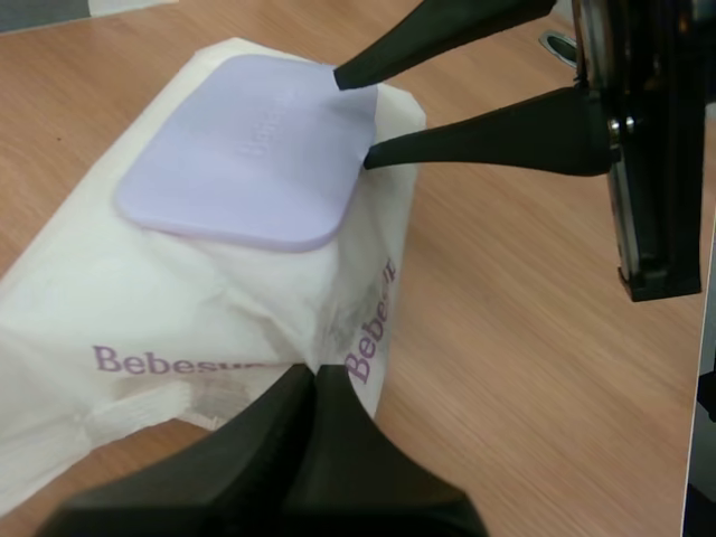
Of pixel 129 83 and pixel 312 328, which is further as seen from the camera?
pixel 129 83

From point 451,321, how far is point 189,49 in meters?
0.242

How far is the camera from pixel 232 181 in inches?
5.68

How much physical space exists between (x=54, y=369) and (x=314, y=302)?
7.4 centimetres

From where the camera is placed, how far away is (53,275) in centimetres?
12.3

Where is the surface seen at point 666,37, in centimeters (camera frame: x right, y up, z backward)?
(6.8, 5.2, -9.7)

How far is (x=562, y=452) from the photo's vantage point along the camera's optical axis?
21.8 centimetres

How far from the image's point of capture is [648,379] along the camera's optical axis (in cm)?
26.7

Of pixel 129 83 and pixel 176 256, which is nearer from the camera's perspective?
pixel 176 256

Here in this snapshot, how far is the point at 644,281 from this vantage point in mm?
138

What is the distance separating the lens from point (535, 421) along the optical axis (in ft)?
0.731

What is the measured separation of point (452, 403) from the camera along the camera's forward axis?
0.212m

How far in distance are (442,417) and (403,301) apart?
63 mm

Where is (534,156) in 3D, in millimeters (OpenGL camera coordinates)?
(49, 33, -127)

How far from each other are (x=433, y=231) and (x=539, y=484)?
0.149m

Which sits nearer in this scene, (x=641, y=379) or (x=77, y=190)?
(x=77, y=190)

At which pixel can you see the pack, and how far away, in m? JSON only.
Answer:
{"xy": [168, 313], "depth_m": 0.124}

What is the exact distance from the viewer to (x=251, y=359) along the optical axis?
128 millimetres
